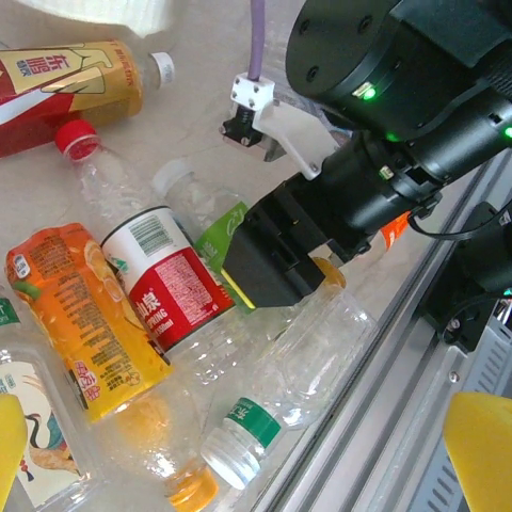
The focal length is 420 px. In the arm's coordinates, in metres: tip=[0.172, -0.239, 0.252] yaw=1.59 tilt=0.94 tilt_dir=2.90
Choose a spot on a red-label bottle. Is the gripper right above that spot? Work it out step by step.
Red-label bottle: at (168, 282)
Spot straight below the gripper: (124, 444)
Gap right in the picture ~ 0.013 m
Gap up in the picture ~ 0.100 m
Picture right, in the arm's axes = (cos(yaw), sin(yaw)) = (cos(1.59), sin(1.59)) = (-0.019, 1.000)
Picture up, in the arm's axes = (-sin(yaw), cos(yaw)) = (-1.000, -0.019)
Move = gap right * picture right + gap up * picture up = 0.013 * (-0.019, 1.000) + 0.100 * (-1.000, -0.019) = (-0.100, 0.011) m
New position = tip + move = (0.172, -0.239) + (-0.100, 0.011) = (0.072, -0.228) m
Distance to move = sqrt((-0.100)**2 + 0.011**2) = 0.101 m
Lined up (within 0.02 m)? 0.101 >= 0.02, so no
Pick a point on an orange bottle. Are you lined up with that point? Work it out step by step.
Orange bottle: at (82, 309)
Spot straight below the gripper: (124, 444)
Gap right in the picture ~ -0.039 m
Gap up in the picture ~ 0.076 m
Picture right, in the arm's axes = (cos(yaw), sin(yaw)) = (cos(1.59), sin(1.59)) = (-0.019, 1.000)
Picture up, in the arm's axes = (-sin(yaw), cos(yaw)) = (-1.000, -0.019)
Move = gap right * picture right + gap up * picture up = -0.039 * (-0.019, 1.000) + 0.076 * (-1.000, -0.019) = (-0.075, -0.040) m
New position = tip + move = (0.172, -0.239) + (-0.075, -0.040) = (0.097, -0.279) m
Distance to move = sqrt((-0.075)**2 + (-0.040)**2) = 0.085 m
Lined up (within 0.02 m)? 0.085 >= 0.02, so no
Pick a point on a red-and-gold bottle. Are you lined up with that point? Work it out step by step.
Red-and-gold bottle: at (46, 80)
Spot straight below the gripper: (124, 444)
Gap right in the picture ~ -0.088 m
Gap up in the picture ~ 0.245 m
Picture right, in the arm's axes = (cos(yaw), sin(yaw)) = (cos(1.59), sin(1.59)) = (-0.019, 1.000)
Picture up, in the arm's axes = (-sin(yaw), cos(yaw)) = (-1.000, -0.019)
Move = gap right * picture right + gap up * picture up = -0.088 * (-0.019, 1.000) + 0.245 * (-1.000, -0.019) = (-0.243, -0.093) m
New position = tip + move = (0.172, -0.239) + (-0.243, -0.093) = (-0.071, -0.332) m
Distance to move = sqrt((-0.243)**2 + (-0.093)**2) = 0.260 m
Lined up (within 0.02 m)? 0.260 >= 0.02, so no
